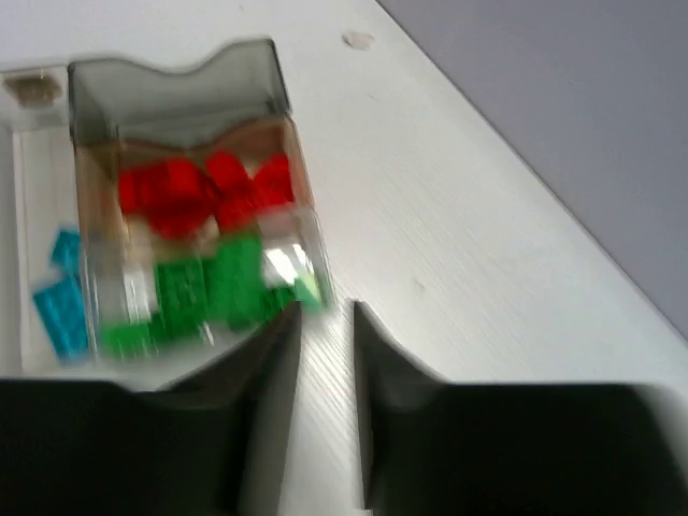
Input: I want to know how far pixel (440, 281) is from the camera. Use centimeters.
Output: 37.2 cm
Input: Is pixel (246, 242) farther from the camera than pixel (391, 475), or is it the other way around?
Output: pixel (246, 242)
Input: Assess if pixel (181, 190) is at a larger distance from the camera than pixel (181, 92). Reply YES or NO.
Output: NO
